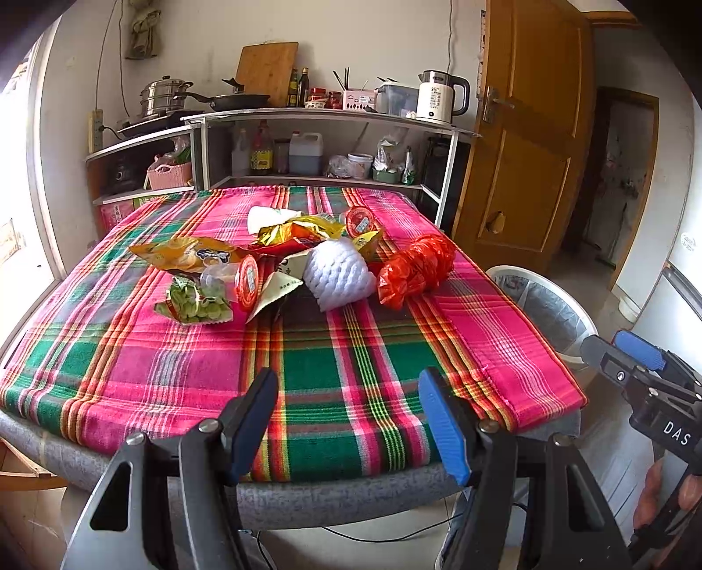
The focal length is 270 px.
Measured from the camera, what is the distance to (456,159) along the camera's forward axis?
3.578 feet

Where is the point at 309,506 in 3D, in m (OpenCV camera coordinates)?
(-0.020, 0.107, 0.111)

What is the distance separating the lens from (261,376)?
10.0 cm

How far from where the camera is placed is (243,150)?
1.087 meters

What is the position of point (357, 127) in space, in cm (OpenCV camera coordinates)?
(5.5, -92.1, 121.5)

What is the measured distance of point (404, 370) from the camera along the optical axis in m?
0.186

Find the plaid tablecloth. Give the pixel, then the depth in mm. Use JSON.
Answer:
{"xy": [351, 351], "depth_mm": 197}

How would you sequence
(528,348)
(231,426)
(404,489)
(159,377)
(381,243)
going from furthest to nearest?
(381,243) → (528,348) → (159,377) → (404,489) → (231,426)

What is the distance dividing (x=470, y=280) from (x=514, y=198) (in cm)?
116.1

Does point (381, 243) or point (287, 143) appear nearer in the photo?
point (381, 243)

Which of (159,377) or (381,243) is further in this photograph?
(381,243)

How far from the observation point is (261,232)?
0.285m

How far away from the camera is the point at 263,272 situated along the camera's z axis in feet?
0.895

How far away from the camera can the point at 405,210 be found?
1.586ft

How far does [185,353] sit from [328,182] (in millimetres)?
1271

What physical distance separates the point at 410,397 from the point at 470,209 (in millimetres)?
1218

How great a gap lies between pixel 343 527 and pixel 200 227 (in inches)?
25.72

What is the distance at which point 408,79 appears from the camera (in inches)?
40.68
